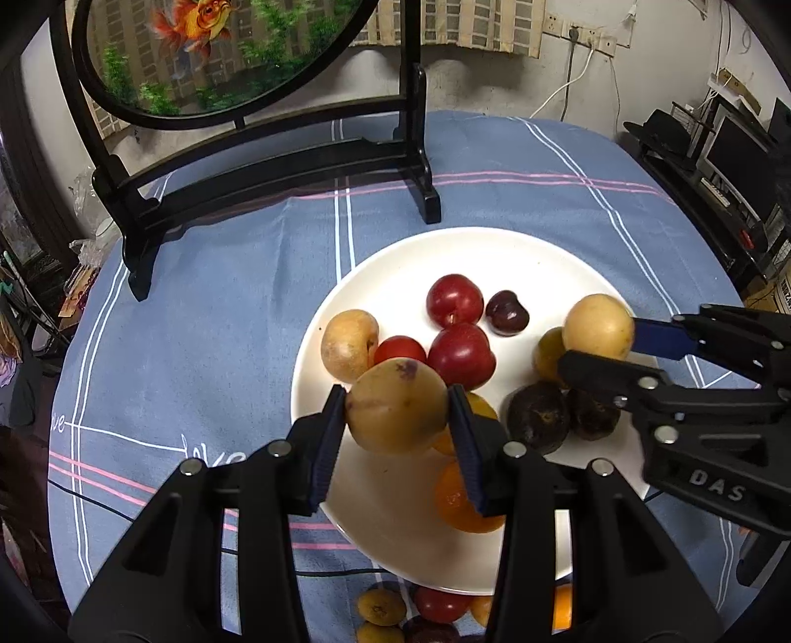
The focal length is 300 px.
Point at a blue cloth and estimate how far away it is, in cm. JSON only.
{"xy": [185, 371], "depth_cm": 20.4}
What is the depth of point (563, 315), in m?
0.21
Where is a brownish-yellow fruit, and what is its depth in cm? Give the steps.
Pixel: (396, 407)
Endpoints: (345, 406), (447, 406)
Size in pixels = 447 - 345 = 102 px
Actual size ~ 3.8 cm
Depth = focal length * actual size / size in pixels = 300 * 3.8 / 102 = 11.2 cm
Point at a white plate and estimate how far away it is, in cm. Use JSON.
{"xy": [380, 503], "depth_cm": 15.1}
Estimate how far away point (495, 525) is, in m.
0.12
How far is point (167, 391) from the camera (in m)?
0.19
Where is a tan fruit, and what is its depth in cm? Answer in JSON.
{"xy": [599, 327], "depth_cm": 11.1}
